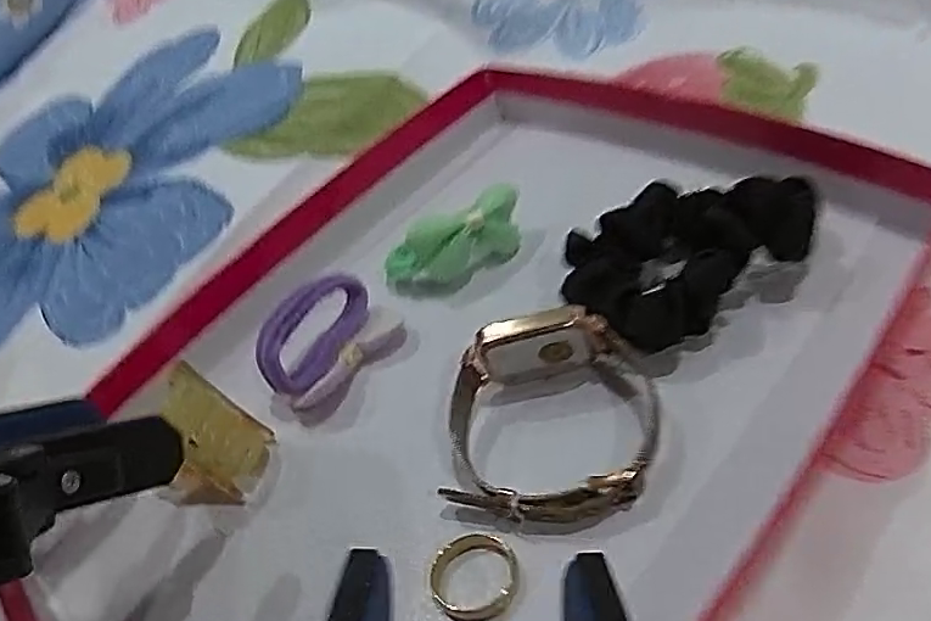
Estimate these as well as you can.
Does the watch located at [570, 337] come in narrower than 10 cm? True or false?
true
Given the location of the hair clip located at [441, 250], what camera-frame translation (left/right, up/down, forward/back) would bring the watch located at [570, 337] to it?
left: 3.8 cm, up: 3.3 cm, forward: 4.8 cm
